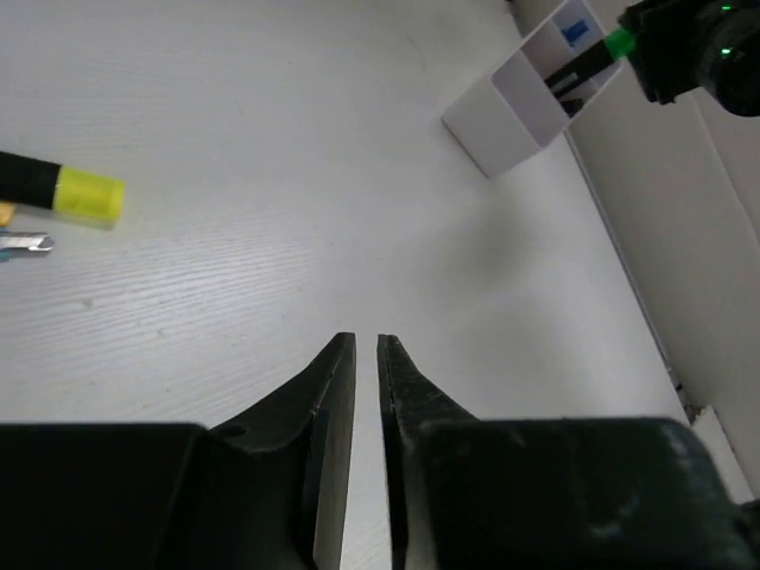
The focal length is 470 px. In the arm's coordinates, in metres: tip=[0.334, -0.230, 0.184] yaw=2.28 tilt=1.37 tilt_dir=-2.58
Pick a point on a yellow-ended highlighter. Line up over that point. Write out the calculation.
Yellow-ended highlighter: pixel (59, 190)
Spot straight below the gripper: (209, 417)
Error right in the image: about -0.103 m
Error up in the image: about 0.108 m
Image right, in the arm's axes = (cos(yaw), sin(yaw)) = (cos(2.28), sin(2.28)) = (-0.651, 0.759)
Image up, in the arm's axes = (-sin(yaw), cos(yaw)) = (-0.759, -0.651)
Move = error right * image right + error up * image up = -0.103 * (-0.651, 0.759) + 0.108 * (-0.759, -0.651) = (-0.015, -0.148) m
Target = tip + move = (0.334, -0.230) + (-0.015, -0.148) = (0.319, -0.378) m
Length of the move = sqrt((-0.015)^2 + (-0.148)^2) = 0.149 m
Already lined up (within 0.02 m)? 0.149 >= 0.02, so no
